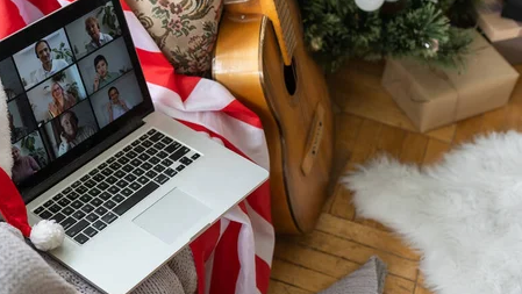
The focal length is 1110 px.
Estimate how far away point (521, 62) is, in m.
2.362
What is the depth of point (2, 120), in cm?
152.2
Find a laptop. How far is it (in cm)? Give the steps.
Location: (108, 149)
Edge pixels: (36, 21), (169, 258)
Apparent span = √((169 - 36)² + (258 - 21)²) = 272 px
Actual span ≈ 39.2 cm
Distance from the camera = focal length · actual span / apparent span = 1110 · 39.2 / 272 = 160.0 cm
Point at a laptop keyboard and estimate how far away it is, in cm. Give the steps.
Location: (116, 185)
Edge pixels: (57, 222), (181, 144)
Apparent span = √((181 - 57)² + (222 - 144)²) = 146 px
Actual span ≈ 21.3 cm
Distance from the camera = focal length · actual span / apparent span = 1110 · 21.3 / 146 = 161.9 cm
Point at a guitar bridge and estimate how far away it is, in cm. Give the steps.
Location: (314, 140)
Edge pixels: (306, 174), (322, 105)
Apparent span = √((322 - 306)² + (174 - 105)²) = 71 px
Actual span ≈ 12.6 cm
Distance from the camera = focal length · actual span / apparent span = 1110 · 12.6 / 71 = 197.0 cm
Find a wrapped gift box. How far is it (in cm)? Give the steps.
Location: (450, 86)
Edge pixels: (392, 97), (519, 74)
Apparent span = √((519 - 392)² + (97 - 74)²) = 129 px
Actual span ≈ 25.4 cm
Distance from the camera = focal length · actual span / apparent span = 1110 · 25.4 / 129 = 218.6 cm
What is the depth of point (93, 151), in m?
1.655
